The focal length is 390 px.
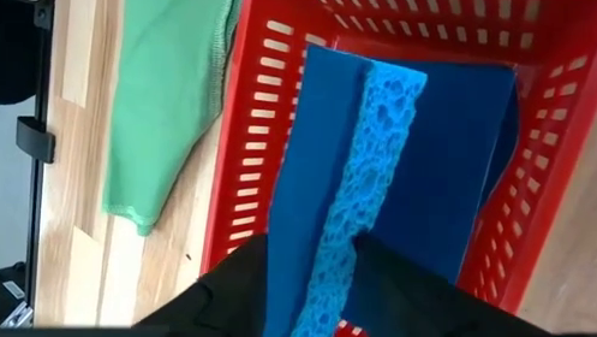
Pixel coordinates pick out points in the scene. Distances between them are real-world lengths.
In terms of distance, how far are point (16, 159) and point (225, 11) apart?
222.7cm

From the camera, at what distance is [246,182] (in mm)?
172

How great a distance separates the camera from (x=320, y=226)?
9.7 cm

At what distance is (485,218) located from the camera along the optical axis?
15.8cm

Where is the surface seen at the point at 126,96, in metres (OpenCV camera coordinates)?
(-0.114, -0.047, 0.253)

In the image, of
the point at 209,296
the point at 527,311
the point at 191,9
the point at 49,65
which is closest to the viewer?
the point at 209,296

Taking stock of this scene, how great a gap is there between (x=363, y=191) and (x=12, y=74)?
0.682 meters

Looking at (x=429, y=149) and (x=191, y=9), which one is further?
(x=191, y=9)

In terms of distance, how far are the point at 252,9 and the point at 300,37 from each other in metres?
0.031

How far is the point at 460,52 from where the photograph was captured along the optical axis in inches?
6.46

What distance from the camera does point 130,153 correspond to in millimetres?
256

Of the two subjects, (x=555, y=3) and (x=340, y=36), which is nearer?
(x=555, y=3)

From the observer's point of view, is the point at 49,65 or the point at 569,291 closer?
the point at 569,291

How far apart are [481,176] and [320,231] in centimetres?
6.5

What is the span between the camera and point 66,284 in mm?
333

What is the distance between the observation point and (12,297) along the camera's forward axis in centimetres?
49.7

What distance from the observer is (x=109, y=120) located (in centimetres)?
27.9

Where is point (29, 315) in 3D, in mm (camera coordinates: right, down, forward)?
(-272, 149, 369)

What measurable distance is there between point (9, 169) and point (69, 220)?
2.124 meters

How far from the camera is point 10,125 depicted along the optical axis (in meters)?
1.915

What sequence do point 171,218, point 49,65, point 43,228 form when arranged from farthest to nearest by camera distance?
1. point 43,228
2. point 49,65
3. point 171,218

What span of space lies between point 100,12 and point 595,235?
312 millimetres

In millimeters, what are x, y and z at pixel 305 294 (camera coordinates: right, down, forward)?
(2, 32, 99)
